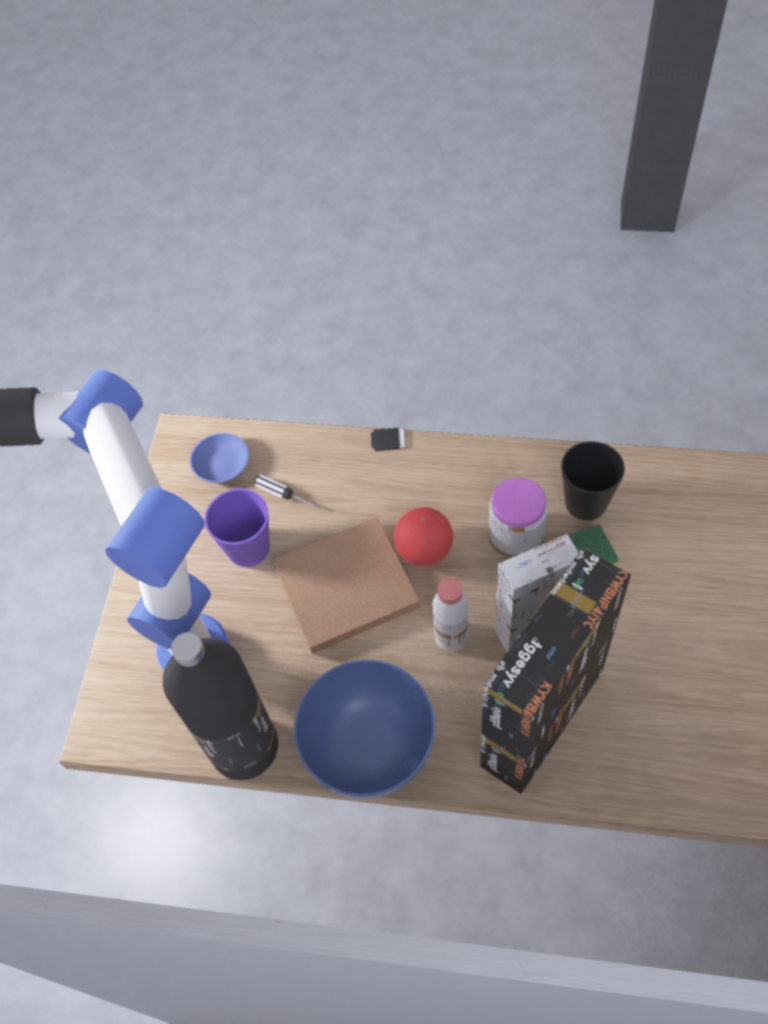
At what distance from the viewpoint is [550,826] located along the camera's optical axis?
2.04 m

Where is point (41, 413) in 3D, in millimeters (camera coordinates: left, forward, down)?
(397, 1203, -114)

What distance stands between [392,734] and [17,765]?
47.70 inches

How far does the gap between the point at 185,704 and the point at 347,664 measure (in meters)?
0.26

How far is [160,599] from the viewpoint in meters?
1.15

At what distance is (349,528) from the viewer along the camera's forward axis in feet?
4.68

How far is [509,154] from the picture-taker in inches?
119.19

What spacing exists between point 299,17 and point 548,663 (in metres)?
3.01

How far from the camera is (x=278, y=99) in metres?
3.23

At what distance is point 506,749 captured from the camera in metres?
1.15

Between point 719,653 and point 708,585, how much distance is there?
96mm

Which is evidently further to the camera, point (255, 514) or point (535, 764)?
point (255, 514)

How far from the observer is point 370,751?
1282 mm

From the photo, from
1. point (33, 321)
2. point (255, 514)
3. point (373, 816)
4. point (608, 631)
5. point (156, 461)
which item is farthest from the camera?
point (33, 321)

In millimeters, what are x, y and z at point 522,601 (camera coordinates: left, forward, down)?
(-162, 1217, 105)

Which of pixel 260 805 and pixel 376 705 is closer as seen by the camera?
pixel 376 705

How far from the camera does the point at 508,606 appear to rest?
48.54 inches
